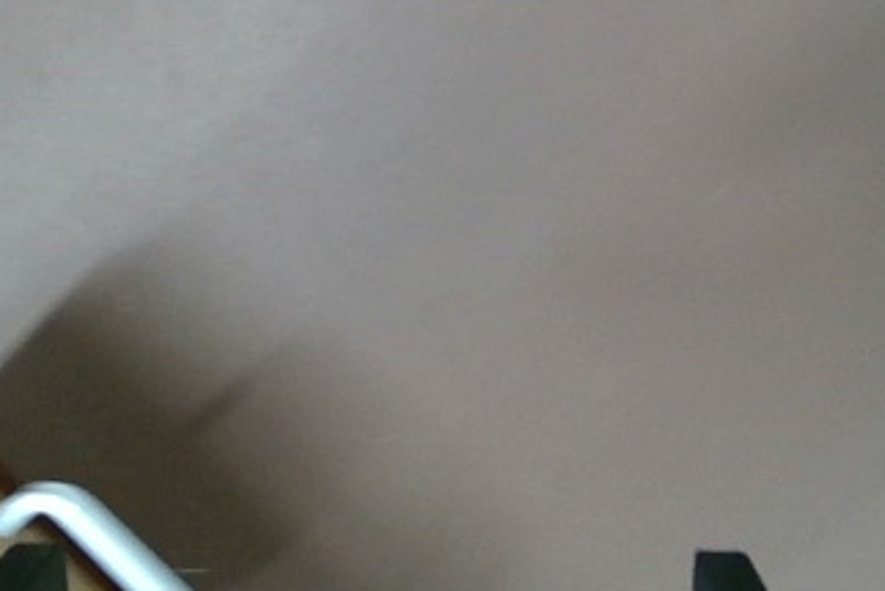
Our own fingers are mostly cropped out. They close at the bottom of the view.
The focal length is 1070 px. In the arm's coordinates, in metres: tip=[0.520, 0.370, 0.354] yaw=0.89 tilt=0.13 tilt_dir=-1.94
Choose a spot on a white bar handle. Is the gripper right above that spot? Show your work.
White bar handle: at (83, 518)
Where the gripper would land: (521, 197)
Error right in the picture ≈ -0.162 m
Error up in the picture ≈ -0.104 m
Picture right, in the arm's axes = (cos(yaw), sin(yaw)) = (cos(0.89), sin(0.89)) = (0.629, 0.777)
Picture up, in the arm's axes = (-sin(yaw), cos(yaw)) = (-0.777, 0.629)
Move = error right * picture right + error up * picture up = -0.162 * (0.629, 0.777) + (-0.104) * (-0.777, 0.629) = (-0.021, -0.191) m
New position = tip + move = (0.520, 0.370) + (-0.021, -0.191) = (0.499, 0.179) m
Distance to move = sqrt((-0.021)^2 + (-0.191)^2) = 0.192 m
Lined up (within 0.02 m)? 0.192 >= 0.02, so no
